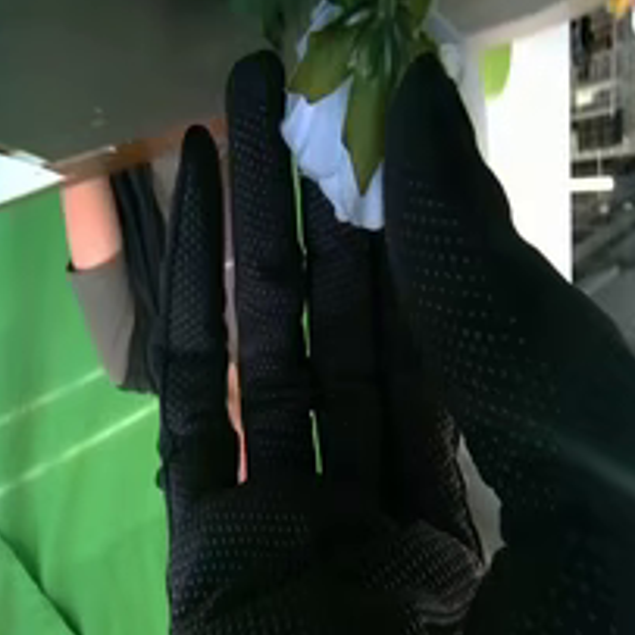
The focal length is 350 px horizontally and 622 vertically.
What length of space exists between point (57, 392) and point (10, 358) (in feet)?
0.45

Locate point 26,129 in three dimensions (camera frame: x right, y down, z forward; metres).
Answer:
(-0.127, -0.046, 0.151)

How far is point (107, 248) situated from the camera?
2.284ft

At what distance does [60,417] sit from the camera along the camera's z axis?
1144 mm

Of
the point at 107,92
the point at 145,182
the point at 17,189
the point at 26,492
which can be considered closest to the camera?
the point at 107,92

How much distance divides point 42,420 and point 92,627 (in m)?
0.45

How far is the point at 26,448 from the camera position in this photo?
3.635 ft

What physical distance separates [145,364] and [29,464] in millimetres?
686

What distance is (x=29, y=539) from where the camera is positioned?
113.1 centimetres

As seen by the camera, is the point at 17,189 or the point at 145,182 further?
the point at 145,182

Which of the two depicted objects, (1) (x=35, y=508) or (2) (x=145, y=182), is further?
(1) (x=35, y=508)

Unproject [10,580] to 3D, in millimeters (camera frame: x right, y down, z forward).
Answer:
(-979, 472, 1114)

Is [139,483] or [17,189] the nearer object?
[17,189]

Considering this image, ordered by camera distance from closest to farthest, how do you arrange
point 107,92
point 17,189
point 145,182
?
point 107,92, point 17,189, point 145,182

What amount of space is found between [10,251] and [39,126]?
120.8cm

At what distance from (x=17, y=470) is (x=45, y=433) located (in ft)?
0.32

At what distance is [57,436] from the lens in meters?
1.14

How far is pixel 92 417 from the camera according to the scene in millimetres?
1184

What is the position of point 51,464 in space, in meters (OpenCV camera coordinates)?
(-0.873, 0.272, 1.142)

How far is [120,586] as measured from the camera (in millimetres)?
1269

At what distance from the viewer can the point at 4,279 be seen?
1.05 meters

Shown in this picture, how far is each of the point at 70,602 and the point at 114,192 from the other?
0.95 metres

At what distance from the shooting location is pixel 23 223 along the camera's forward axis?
105.8cm
